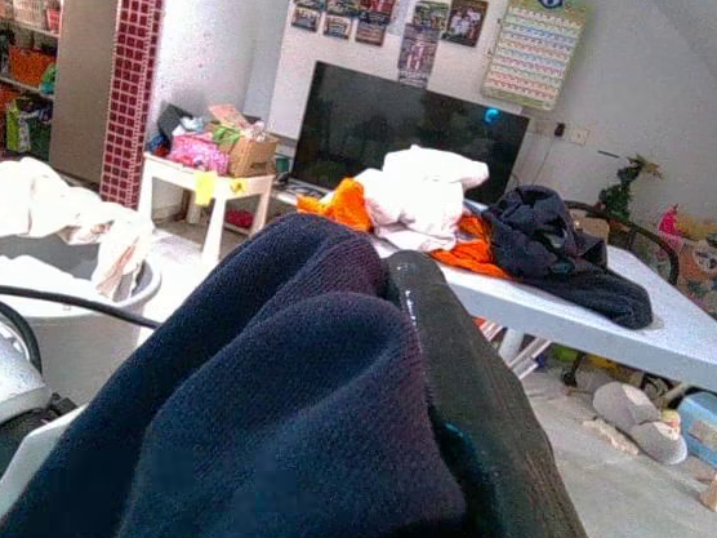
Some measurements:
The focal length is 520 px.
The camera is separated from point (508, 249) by 855 millimeters.
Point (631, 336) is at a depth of 768 millimeters.
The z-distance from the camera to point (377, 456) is 62 millimeters.
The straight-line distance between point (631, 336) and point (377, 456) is 815 millimeters.
